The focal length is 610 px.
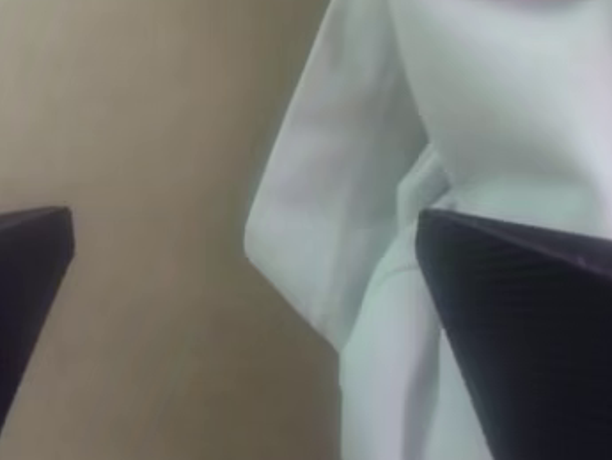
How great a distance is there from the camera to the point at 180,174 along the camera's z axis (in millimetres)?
169

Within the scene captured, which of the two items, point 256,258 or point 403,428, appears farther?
point 256,258

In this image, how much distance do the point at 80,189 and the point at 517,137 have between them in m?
0.119

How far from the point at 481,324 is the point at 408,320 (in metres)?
0.033

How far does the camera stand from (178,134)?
16.9 centimetres

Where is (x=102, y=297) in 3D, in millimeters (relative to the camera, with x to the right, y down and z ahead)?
(-57, 21, 166)

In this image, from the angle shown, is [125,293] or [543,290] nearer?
[543,290]

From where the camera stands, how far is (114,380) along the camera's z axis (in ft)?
0.542

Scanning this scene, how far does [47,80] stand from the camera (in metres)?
0.168

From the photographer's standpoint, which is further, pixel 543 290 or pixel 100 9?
pixel 100 9

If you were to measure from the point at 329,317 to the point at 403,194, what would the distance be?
3.6cm

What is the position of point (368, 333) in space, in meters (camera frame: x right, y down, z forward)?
(0.014, 0.023, 0.132)

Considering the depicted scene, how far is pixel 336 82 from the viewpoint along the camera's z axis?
0.517ft

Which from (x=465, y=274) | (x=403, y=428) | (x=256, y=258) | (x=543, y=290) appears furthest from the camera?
(x=256, y=258)

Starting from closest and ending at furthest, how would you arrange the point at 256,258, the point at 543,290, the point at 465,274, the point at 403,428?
the point at 543,290
the point at 465,274
the point at 403,428
the point at 256,258

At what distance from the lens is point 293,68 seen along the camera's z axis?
0.171 metres

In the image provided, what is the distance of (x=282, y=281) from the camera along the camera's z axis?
0.158 m

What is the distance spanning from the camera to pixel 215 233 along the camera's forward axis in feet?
0.552

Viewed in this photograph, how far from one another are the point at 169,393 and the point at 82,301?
0.036m

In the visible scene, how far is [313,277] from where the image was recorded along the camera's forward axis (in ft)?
0.514

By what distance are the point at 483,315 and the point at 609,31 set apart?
0.213 feet

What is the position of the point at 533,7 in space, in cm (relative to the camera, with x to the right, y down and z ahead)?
(4.8, -4.3, 11.4)

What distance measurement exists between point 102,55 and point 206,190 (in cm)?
5.2
